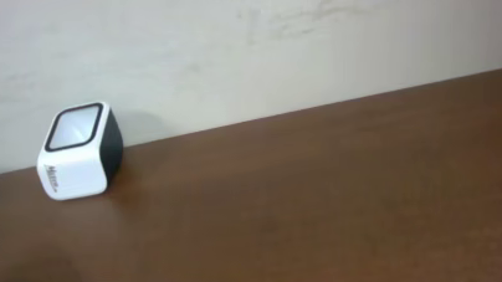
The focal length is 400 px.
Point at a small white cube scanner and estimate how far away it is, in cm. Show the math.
Position in the image: (80, 159)
Endpoints: (38, 160), (122, 143)
Span in pixels = sqrt((122 - 38)**2 + (160 - 143)**2) = 86 px
Real span ~ 11.6 cm
Depth = focal length * real span / span in pixels = 400 * 11.6 / 86 = 54.0 cm
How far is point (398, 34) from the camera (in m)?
0.560
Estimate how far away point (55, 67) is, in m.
0.593
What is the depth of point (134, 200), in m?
0.498
